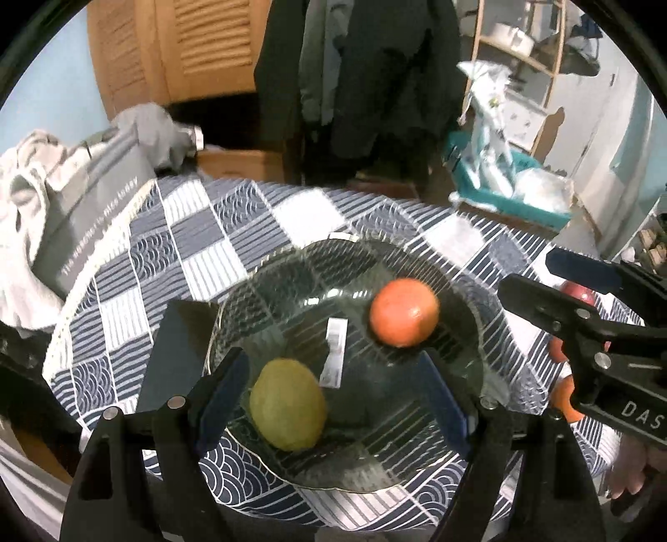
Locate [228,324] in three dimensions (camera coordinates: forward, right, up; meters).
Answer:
(0.259, -0.112, -0.046)

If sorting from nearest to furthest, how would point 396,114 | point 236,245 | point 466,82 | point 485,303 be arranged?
point 485,303, point 236,245, point 466,82, point 396,114

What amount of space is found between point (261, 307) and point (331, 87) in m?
0.458

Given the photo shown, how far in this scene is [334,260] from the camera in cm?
30.6

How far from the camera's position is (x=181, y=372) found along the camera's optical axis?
22.0 cm

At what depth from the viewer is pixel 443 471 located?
172 mm

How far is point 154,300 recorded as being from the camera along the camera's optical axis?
273 mm

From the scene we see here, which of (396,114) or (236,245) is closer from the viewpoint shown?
(236,245)

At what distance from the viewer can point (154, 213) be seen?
0.334m

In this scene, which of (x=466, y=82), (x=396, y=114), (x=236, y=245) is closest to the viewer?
(x=236, y=245)

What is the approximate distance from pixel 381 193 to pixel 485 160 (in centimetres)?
33.4

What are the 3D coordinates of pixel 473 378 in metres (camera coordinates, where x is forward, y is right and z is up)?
(0.186, 0.123, -0.084)

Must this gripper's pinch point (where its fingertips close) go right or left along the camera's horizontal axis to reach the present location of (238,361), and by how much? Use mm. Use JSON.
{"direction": "left", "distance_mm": 39}

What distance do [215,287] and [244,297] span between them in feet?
0.151

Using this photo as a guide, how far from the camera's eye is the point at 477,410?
0.067m

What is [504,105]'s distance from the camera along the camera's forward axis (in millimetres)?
486

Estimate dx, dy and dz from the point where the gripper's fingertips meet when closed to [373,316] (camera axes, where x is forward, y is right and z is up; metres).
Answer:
(0.104, 0.039, 0.002)

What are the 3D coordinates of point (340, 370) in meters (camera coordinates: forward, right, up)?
(0.242, 0.008, -0.088)

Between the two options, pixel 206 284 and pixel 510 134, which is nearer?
pixel 206 284

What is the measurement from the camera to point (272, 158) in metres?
0.702

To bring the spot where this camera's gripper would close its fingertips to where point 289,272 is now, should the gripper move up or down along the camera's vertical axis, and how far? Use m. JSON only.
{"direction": "up", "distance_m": 0.045}

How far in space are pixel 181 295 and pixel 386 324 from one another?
24.4cm

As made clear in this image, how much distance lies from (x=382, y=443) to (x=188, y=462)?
0.202 meters

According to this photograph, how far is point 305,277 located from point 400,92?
0.506 metres

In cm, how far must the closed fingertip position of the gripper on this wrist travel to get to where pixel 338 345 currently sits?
13.2

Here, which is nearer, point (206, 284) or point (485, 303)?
point (485, 303)

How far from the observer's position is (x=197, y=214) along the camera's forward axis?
33.9 cm
